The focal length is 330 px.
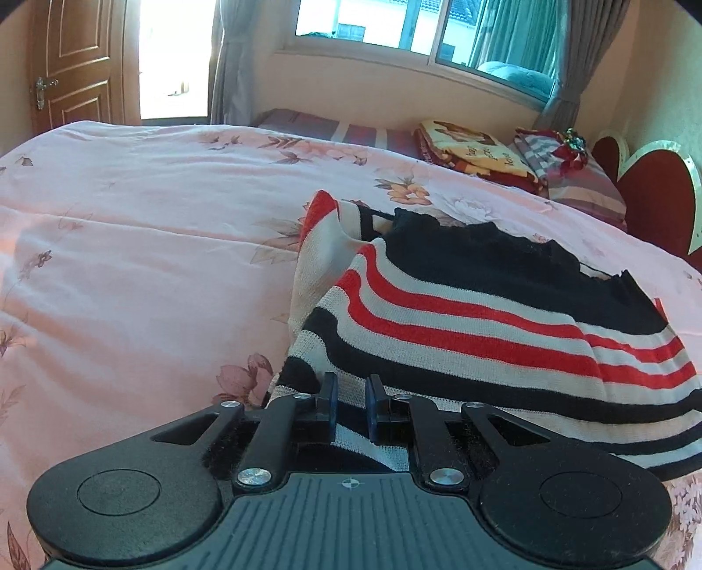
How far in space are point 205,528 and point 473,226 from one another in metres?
0.360

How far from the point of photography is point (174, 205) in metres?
0.304

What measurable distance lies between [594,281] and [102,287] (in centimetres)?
51.4

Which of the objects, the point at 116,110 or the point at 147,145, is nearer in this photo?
the point at 147,145

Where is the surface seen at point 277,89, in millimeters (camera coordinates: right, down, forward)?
(-430, -1245, 1579)

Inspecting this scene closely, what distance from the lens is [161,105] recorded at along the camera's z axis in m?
2.608

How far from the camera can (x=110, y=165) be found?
1.160 feet

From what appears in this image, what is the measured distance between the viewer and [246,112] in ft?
5.276

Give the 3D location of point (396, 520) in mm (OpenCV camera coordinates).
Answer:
(8, 38, 49)

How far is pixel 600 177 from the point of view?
1.092 metres

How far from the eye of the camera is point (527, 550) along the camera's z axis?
0.121 ft

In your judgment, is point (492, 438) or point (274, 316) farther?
point (274, 316)

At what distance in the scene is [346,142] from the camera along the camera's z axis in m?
1.391

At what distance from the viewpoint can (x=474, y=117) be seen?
1582mm

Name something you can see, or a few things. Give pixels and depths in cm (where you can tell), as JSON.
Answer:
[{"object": "window", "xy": [395, 26]}, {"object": "wooden door", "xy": [74, 65]}, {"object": "pink floral bedspread", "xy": [131, 262], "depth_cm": 23.6}, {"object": "small knit sweater", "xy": [482, 316], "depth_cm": 22.5}]

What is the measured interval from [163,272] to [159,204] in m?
0.118

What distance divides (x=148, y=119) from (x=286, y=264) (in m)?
3.681

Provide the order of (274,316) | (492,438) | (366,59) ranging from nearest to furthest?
1. (492,438)
2. (274,316)
3. (366,59)
